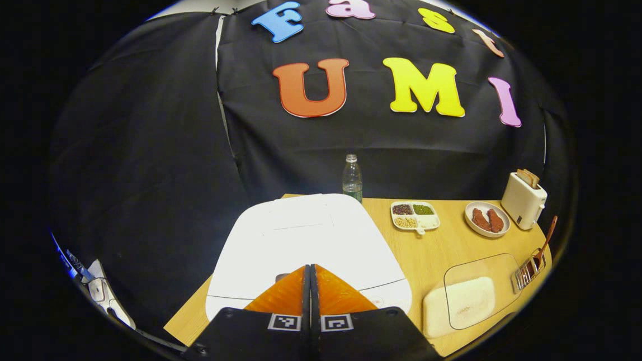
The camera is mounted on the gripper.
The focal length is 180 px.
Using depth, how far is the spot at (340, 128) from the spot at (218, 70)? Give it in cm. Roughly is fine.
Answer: It comes to 74 centimeters.
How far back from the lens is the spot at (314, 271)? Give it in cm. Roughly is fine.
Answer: 13 centimeters from the camera.
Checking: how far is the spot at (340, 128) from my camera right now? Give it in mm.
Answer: Estimated at 686 millimeters.
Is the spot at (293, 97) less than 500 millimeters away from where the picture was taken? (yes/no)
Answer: No.
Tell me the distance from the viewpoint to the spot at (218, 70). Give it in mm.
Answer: 636 millimeters, roughly.
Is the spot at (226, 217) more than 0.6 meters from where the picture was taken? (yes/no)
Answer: Yes.
